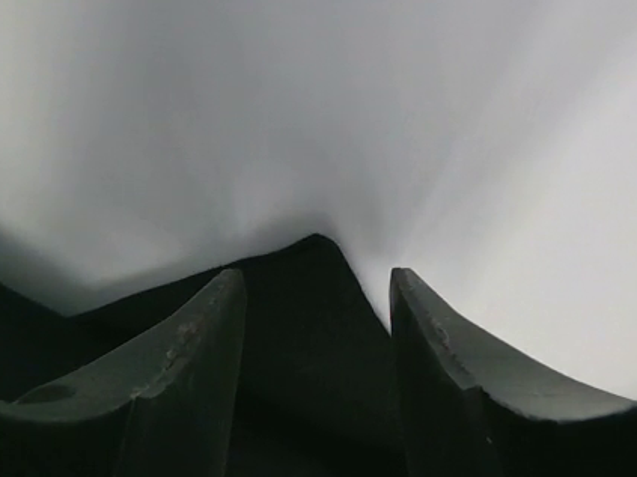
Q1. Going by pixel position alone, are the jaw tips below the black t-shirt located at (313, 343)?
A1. no

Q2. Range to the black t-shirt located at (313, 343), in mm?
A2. 165 millimeters

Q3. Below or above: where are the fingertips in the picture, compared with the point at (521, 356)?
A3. above

